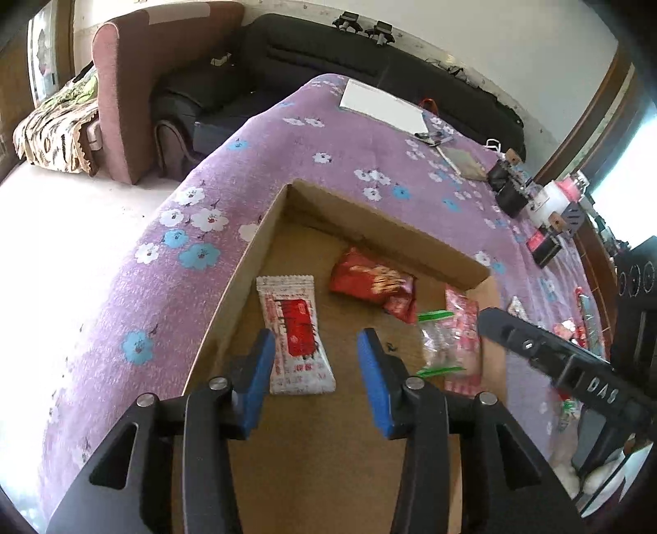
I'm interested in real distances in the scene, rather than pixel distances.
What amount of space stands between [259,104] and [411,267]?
1230mm

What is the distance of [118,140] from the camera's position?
0.777 metres

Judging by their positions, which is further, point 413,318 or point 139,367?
point 413,318

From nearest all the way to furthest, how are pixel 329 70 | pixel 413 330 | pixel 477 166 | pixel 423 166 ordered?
pixel 413 330, pixel 423 166, pixel 477 166, pixel 329 70

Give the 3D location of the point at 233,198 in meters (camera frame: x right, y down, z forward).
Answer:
(-0.068, -0.058, 0.193)

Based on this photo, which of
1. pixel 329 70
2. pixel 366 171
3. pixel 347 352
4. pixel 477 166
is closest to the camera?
pixel 347 352

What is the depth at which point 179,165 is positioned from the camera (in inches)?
41.89

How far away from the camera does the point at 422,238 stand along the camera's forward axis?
18.9cm

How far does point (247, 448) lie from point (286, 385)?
4.6cm

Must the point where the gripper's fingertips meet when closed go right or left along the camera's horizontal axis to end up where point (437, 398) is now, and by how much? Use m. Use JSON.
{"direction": "right", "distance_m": 0.039}

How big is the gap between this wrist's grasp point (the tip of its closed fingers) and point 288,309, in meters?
0.029

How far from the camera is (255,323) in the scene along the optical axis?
0.153 meters

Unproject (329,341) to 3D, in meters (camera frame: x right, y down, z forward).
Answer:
(0.008, 0.047, 0.159)

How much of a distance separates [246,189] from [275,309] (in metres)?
0.111

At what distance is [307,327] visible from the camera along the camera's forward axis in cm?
14.8

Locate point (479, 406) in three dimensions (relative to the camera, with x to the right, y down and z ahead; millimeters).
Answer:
(54, 45, 62)

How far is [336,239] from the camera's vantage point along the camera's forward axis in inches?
8.00

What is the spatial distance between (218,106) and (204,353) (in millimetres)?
1201

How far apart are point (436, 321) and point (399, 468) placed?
11.3 centimetres

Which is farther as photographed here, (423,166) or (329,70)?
(329,70)

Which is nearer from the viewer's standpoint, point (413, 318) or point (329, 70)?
point (413, 318)

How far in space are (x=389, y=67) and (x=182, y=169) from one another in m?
1.209

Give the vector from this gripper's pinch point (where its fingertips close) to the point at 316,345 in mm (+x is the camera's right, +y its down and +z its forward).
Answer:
(0, 10, 14)

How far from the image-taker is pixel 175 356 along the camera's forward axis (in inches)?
4.92

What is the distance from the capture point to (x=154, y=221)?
166 millimetres

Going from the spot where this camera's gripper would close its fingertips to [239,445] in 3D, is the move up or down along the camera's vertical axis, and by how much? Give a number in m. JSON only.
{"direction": "down", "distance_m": 0.064}

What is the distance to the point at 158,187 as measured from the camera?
1068 mm
